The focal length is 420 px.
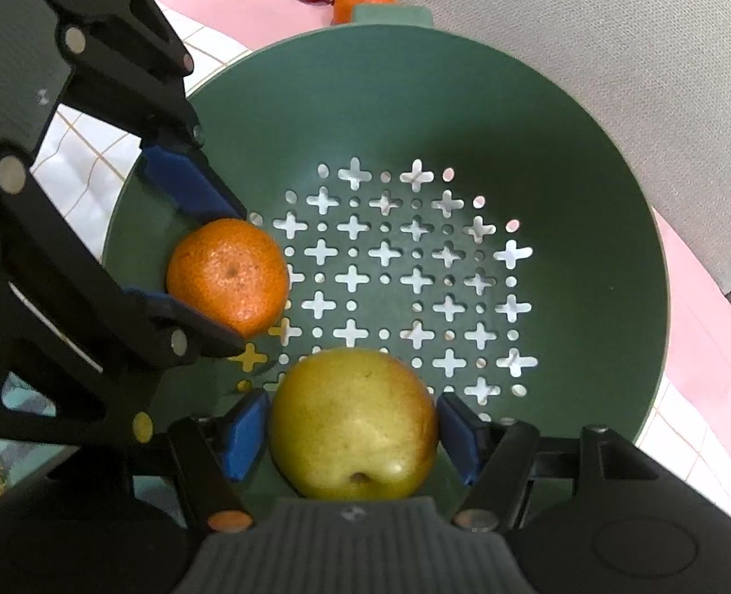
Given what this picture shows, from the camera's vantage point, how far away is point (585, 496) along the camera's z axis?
0.060m

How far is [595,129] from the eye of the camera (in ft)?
0.448

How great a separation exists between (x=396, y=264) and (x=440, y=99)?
3.05 inches

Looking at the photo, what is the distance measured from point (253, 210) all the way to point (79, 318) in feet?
0.385

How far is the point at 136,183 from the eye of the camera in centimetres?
12.8

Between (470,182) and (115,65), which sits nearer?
(115,65)

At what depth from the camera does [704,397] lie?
0.180 metres

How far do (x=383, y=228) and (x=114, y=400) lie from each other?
0.469ft

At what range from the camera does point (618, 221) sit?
5.59 inches

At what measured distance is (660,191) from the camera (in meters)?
0.226

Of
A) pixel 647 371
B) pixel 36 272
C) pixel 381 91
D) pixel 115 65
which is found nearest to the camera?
pixel 36 272

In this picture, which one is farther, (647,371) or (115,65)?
(647,371)

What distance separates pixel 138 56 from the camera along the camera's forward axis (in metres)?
0.103

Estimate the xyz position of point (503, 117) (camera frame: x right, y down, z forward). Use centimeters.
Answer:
(5.9, -7.8, 16.2)

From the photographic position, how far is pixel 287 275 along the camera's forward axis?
15.9cm

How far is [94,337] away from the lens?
0.080 meters

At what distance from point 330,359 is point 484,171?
0.386 ft

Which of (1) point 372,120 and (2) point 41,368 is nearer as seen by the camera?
(2) point 41,368

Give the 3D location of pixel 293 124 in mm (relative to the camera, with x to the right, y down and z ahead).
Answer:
(-31, -75, 171)

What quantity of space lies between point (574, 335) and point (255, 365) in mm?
135

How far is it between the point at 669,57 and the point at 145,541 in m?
0.307

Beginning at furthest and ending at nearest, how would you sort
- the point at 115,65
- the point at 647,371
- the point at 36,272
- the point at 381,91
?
the point at 381,91
the point at 647,371
the point at 115,65
the point at 36,272

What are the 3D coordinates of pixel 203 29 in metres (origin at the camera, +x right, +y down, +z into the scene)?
(-0.112, -0.185, 0.230)
